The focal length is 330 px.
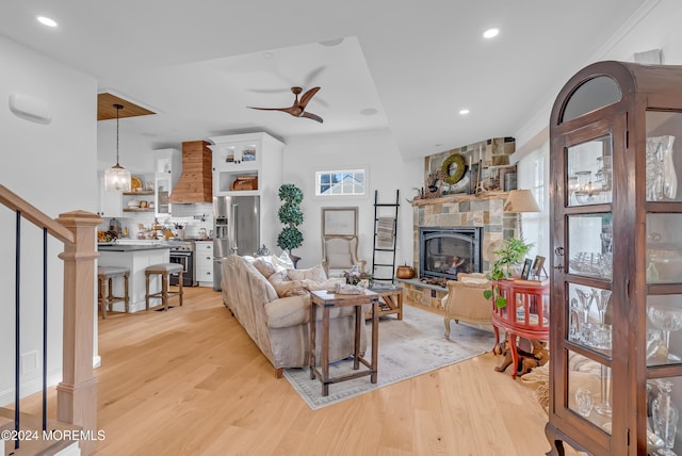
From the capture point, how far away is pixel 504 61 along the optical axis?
260 cm

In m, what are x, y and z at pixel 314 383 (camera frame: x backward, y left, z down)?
(-2.63, 0.21, 1.23)

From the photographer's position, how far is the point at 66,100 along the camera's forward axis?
267 cm

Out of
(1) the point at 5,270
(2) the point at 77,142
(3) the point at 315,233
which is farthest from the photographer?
(3) the point at 315,233

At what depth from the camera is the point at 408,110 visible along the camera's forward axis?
3.68 meters

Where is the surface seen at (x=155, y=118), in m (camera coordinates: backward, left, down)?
(-5.32, 2.99, -1.76)

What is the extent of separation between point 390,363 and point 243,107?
12.9ft

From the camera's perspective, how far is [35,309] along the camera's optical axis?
2.46 m

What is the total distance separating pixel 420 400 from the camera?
7.83 feet

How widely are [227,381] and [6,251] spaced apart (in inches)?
70.3

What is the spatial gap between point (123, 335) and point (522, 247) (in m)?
4.18

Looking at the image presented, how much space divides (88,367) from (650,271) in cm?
258

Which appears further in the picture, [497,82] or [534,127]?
[534,127]

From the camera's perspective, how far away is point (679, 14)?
1647 millimetres

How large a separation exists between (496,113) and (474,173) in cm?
142

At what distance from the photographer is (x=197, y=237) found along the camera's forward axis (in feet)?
22.9

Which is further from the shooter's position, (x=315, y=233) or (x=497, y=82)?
(x=315, y=233)

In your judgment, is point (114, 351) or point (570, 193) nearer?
point (570, 193)

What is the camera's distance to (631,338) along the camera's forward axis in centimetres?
124

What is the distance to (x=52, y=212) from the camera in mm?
2559

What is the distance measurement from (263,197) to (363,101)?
2539 millimetres

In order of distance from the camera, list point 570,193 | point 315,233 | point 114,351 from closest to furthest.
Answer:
point 570,193 < point 114,351 < point 315,233

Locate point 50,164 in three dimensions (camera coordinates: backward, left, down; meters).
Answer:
(-2.55, 2.24, -0.49)
